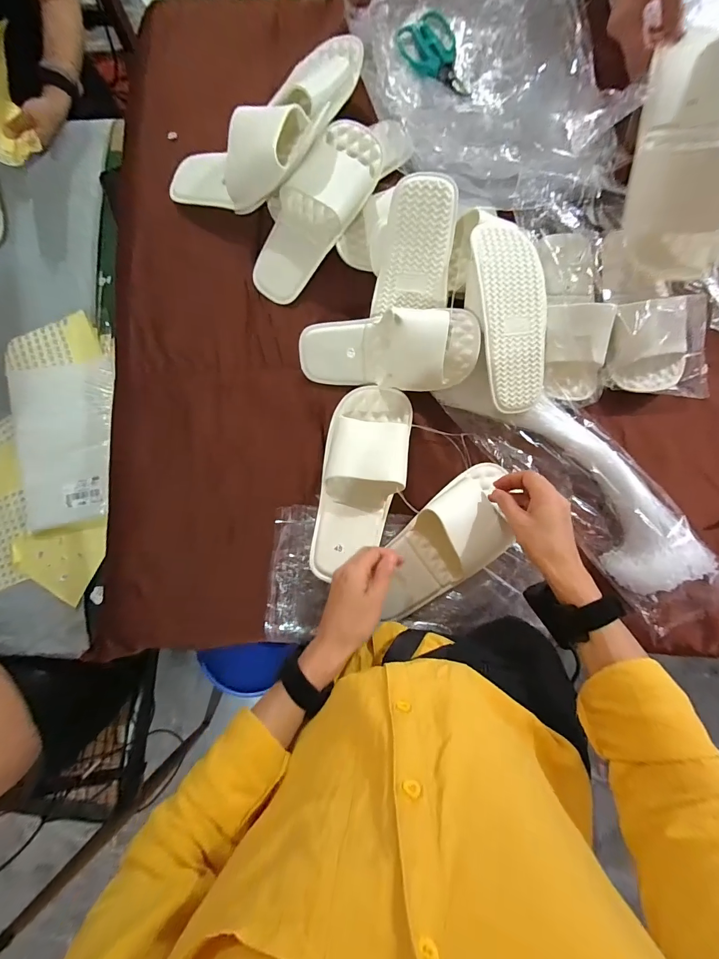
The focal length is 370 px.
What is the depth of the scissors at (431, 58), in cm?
55.5
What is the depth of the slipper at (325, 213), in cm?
50.3
